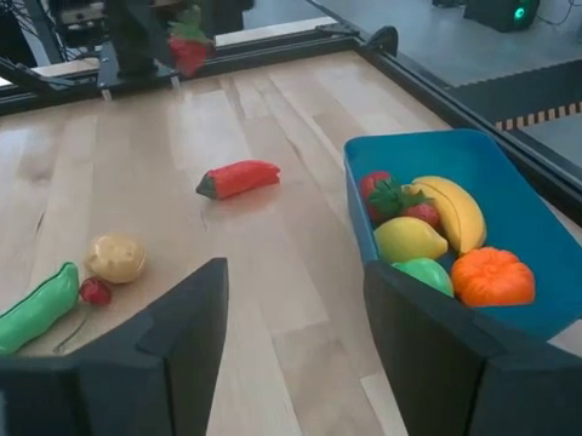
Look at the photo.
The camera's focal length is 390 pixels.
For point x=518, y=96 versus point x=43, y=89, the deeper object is point x=518, y=96.
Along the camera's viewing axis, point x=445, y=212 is 33.8 cm out.
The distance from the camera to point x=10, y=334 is 26.7 cm.
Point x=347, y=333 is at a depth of 29.0 cm.
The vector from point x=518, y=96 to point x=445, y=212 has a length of 224.4 cm.
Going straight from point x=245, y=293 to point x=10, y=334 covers 17.4 cm.
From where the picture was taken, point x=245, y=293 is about 31.8 cm away.
